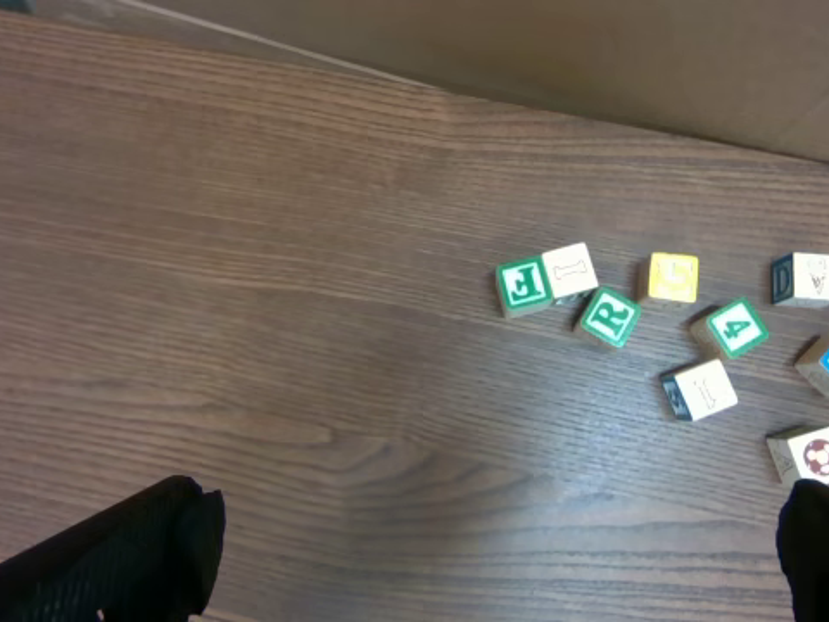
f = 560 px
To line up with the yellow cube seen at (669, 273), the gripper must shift right.
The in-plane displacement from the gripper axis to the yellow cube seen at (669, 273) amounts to 120 mm right and 63 mm down.
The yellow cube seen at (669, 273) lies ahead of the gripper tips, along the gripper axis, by 260 mm.
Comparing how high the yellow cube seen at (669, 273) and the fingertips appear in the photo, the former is higher.
